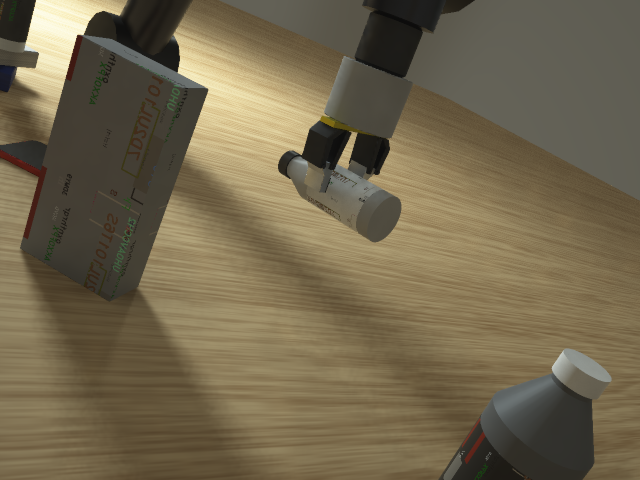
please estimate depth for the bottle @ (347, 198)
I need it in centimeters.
58.0cm.
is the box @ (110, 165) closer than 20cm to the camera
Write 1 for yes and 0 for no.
0
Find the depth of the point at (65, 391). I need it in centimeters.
38.0cm.
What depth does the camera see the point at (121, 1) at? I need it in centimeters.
221.6cm.
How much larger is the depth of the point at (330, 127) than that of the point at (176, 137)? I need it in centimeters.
11.6cm.
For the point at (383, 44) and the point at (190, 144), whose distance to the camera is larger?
The point at (190, 144).
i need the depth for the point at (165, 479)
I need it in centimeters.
35.1cm.
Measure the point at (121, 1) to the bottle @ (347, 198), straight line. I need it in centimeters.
200.9cm.
